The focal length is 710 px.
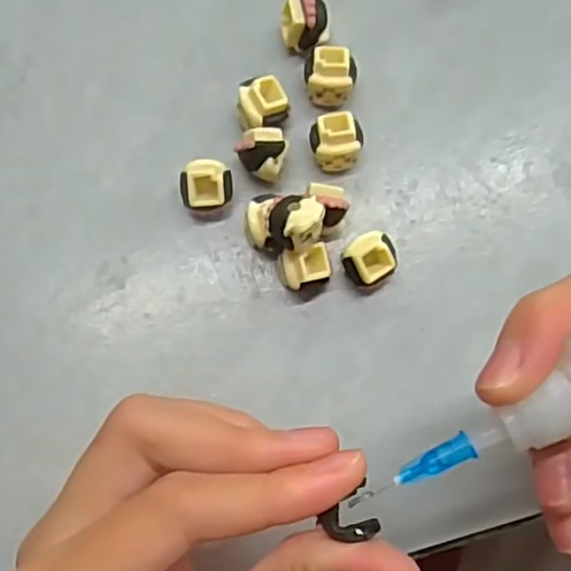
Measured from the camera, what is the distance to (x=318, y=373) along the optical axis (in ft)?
0.744

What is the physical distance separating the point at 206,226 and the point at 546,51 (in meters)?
0.124

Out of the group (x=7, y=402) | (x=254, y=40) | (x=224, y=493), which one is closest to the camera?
(x=224, y=493)

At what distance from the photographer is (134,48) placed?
0.816 ft

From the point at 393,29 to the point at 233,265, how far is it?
0.307ft

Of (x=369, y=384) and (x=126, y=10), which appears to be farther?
(x=126, y=10)

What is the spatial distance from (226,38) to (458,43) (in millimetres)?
76

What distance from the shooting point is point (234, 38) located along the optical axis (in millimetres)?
251

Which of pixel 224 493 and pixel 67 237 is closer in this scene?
pixel 224 493

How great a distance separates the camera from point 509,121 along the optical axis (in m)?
0.245

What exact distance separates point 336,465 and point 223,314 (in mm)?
89

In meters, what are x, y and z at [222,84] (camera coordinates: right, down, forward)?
(-0.021, -0.065, 0.247)

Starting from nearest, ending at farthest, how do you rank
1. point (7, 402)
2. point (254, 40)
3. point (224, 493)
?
point (224, 493)
point (7, 402)
point (254, 40)

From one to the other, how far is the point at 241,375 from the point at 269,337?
0.050 ft

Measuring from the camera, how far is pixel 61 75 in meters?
0.248

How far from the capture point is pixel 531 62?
0.249 metres

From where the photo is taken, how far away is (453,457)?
154 millimetres

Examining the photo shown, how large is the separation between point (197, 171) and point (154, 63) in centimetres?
4.6

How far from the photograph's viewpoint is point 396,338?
227mm

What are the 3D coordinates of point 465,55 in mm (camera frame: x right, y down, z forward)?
(58, -73, 250)

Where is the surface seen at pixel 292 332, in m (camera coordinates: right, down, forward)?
(0.002, 0.016, 0.230)

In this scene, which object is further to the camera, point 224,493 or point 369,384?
point 369,384

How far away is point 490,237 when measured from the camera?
0.236 meters
